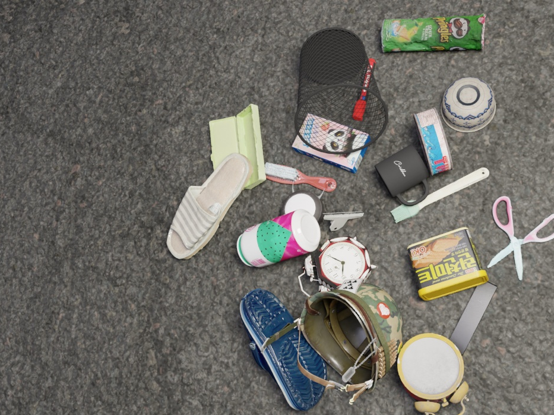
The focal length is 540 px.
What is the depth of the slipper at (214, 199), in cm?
119.5
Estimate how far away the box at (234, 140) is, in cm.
124.0
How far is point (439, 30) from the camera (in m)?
1.149
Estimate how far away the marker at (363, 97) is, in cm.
121.7
